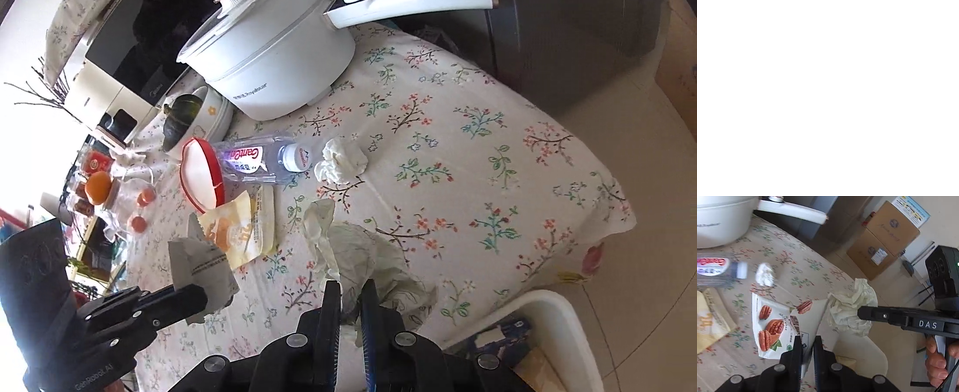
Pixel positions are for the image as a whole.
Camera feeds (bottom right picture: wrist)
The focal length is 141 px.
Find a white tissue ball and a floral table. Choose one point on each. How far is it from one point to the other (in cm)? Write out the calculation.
White tissue ball: pixel (765, 274), depth: about 24.5 cm
Floral table: pixel (804, 264), depth: about 34.9 cm
Difference across the image: about 8.4 cm
Depth difference = 34.9 - 24.5 = 10.4 cm
Straight-line distance = sqrt(difference across the image^2 + depth difference^2) = sqrt(8.4^2 + 10.4^2) = 13.4 cm
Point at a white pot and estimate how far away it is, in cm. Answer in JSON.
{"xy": [715, 214], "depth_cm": 18.0}
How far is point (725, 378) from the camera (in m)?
0.16
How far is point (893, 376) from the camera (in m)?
0.69
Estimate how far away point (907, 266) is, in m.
1.90
